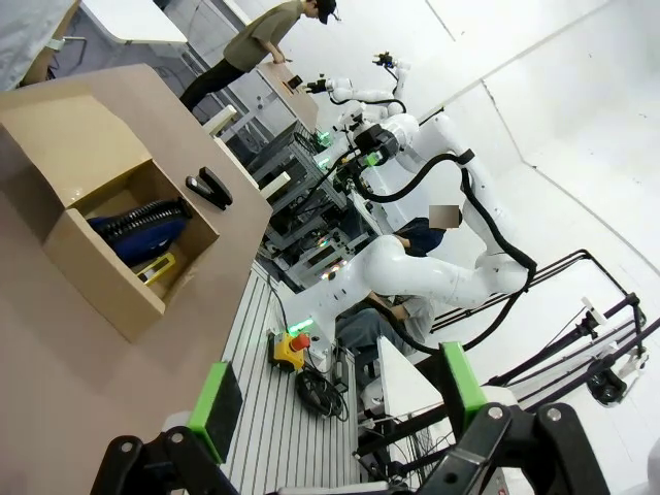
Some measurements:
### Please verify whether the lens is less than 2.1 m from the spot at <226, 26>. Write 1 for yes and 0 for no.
0

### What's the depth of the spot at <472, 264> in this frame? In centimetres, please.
approximately 363.4 cm

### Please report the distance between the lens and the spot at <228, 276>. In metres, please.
approximately 0.738 m

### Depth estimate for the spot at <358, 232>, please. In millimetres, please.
approximately 2848 mm

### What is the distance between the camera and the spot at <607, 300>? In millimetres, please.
approximately 2209 mm

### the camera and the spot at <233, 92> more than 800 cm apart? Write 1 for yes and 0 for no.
0

